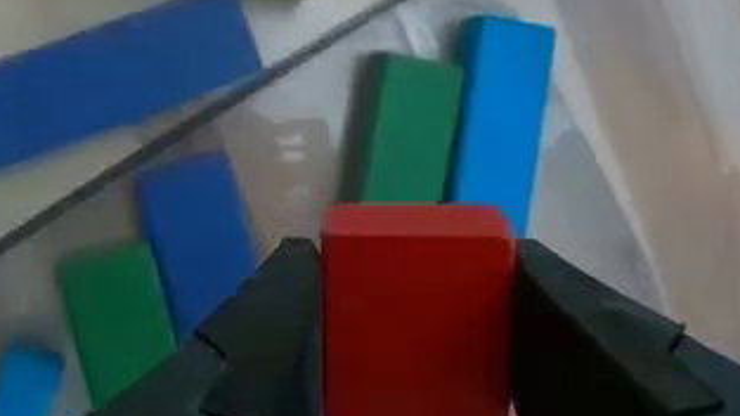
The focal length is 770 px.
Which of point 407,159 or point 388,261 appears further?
point 407,159

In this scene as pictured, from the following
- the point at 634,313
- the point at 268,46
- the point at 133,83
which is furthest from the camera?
the point at 268,46

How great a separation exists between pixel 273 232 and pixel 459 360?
0.412 feet

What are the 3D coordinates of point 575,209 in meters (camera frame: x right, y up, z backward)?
(0.065, 0.000, -0.247)

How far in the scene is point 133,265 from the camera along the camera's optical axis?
0.19 meters

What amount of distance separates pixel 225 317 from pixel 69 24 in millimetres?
144

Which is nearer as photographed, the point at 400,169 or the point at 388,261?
the point at 388,261

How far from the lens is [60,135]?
0.607 ft

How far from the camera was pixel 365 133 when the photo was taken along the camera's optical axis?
210 mm

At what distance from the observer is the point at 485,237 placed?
9.5cm

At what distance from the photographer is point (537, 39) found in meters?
0.21

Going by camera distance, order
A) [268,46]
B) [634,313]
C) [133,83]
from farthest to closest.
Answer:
[268,46] → [133,83] → [634,313]

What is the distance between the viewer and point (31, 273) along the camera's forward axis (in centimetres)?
20.2

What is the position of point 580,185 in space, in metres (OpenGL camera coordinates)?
(0.067, 0.008, -0.247)

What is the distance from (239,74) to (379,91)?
0.04 metres

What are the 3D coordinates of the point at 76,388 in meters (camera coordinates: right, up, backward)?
(-0.077, -0.047, -0.204)

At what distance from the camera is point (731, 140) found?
0.853ft

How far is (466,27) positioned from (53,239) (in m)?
0.13

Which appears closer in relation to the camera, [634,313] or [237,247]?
[634,313]

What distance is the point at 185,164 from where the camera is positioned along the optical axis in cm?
19.0

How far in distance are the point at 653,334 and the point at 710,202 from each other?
20.4 cm

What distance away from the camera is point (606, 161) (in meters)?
0.25

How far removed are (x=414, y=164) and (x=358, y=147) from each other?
0.02m
